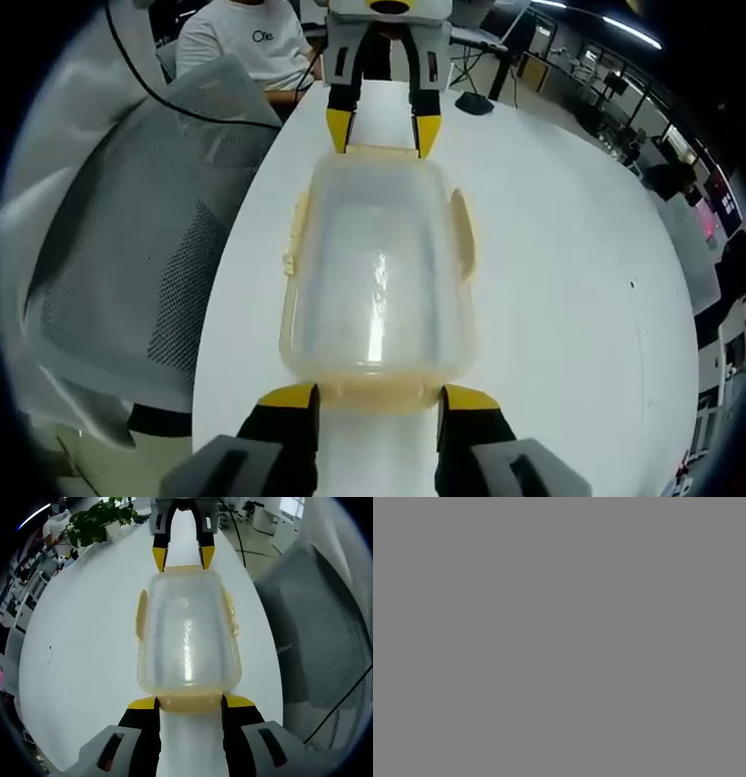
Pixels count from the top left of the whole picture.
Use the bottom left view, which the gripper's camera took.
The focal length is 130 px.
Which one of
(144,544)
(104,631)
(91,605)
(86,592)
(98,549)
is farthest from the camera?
(98,549)

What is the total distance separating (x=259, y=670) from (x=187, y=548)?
380 mm

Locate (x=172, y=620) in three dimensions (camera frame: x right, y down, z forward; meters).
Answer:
(-0.024, -0.028, 0.217)

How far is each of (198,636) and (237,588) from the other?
0.150 metres

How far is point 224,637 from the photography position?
20.0 cm

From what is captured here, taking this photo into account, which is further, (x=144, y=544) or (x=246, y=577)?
(x=144, y=544)

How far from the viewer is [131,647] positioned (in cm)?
21.2

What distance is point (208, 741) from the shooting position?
0.146m

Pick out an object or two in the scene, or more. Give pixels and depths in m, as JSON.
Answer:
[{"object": "white desk", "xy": [89, 654], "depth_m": 0.210}]

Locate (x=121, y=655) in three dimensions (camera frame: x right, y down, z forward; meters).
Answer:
(-0.116, 0.033, 0.207)

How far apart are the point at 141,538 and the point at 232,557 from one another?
38.0 cm

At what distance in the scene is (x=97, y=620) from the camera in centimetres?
24.1

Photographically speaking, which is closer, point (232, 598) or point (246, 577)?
point (232, 598)

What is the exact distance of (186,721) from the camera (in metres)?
0.162

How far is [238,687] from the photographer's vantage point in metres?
0.177

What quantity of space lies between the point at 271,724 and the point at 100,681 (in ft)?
0.832

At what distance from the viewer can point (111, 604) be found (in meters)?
0.255

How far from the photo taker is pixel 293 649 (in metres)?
0.186
